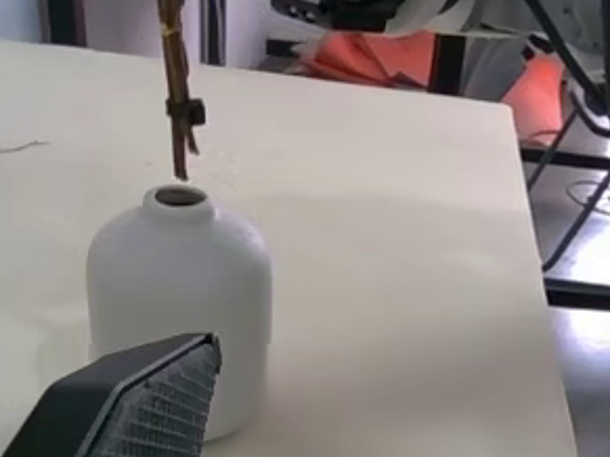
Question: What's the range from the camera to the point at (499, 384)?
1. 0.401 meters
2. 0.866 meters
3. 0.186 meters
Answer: 1. 0.401 meters

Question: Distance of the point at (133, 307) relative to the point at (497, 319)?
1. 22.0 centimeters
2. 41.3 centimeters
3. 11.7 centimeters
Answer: 1. 22.0 centimeters

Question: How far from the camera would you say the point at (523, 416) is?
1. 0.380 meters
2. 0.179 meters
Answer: 1. 0.380 meters

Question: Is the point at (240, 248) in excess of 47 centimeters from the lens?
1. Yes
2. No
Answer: 2. No

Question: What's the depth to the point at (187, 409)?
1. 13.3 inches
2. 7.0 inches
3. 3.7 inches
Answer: 3. 3.7 inches

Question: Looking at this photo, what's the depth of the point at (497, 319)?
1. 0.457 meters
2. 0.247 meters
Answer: 1. 0.457 meters

